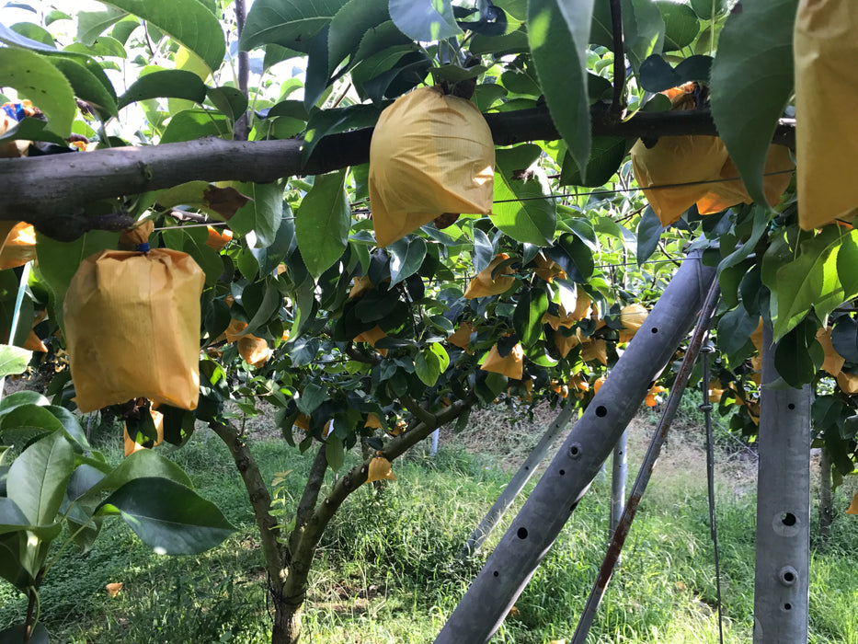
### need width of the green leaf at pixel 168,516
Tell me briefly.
Maybe 0.08 m.

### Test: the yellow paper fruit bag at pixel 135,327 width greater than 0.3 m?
No

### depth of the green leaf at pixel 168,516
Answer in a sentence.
The camera is 0.92 m from the green leaf at pixel 168,516.

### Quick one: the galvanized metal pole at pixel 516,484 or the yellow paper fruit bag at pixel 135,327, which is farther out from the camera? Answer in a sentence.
It would be the galvanized metal pole.

